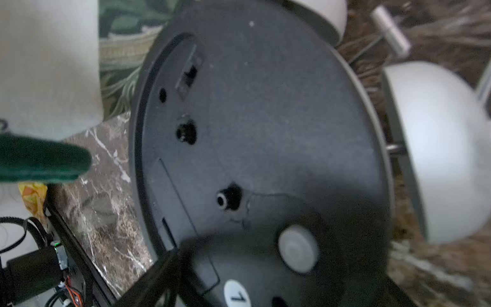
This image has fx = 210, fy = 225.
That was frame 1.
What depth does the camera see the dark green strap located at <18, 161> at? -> The depth is 7.9 centimetres.
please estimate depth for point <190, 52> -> 7.8 centimetres, roughly.
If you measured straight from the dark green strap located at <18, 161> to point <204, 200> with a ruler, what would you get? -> My estimate is 6.2 centimetres.
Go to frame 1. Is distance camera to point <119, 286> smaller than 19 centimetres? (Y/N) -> N.
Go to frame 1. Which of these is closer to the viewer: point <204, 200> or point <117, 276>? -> Point <204, 200>, I think.
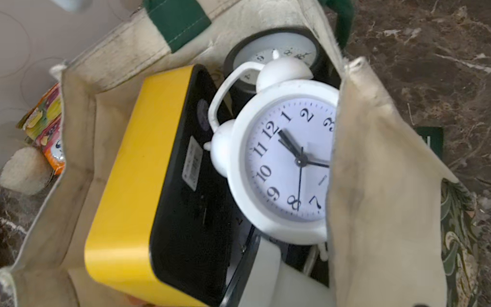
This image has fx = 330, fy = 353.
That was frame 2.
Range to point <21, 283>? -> Around 18.1 centimetres.
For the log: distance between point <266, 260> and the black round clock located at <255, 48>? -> My estimate is 17.1 centimetres.
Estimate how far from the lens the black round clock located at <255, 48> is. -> 26.5 centimetres from the camera.
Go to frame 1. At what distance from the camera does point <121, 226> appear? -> Depth: 26.9 centimetres.
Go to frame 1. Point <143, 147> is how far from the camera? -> I'd estimate 10.7 centimetres.
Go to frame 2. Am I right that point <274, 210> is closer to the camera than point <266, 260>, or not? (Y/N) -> N.
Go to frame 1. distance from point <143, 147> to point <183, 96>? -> Roughly 3.8 centimetres.
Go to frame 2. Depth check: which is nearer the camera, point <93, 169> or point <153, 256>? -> Point <153, 256> is closer to the camera.
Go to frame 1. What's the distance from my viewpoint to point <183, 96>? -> 8.4 centimetres or so.
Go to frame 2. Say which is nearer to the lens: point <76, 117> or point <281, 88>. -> Point <281, 88> sits closer.
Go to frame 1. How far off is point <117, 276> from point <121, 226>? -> Around 7.1 centimetres.
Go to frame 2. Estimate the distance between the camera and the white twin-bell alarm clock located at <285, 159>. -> It's roughly 18.9 centimetres from the lens.
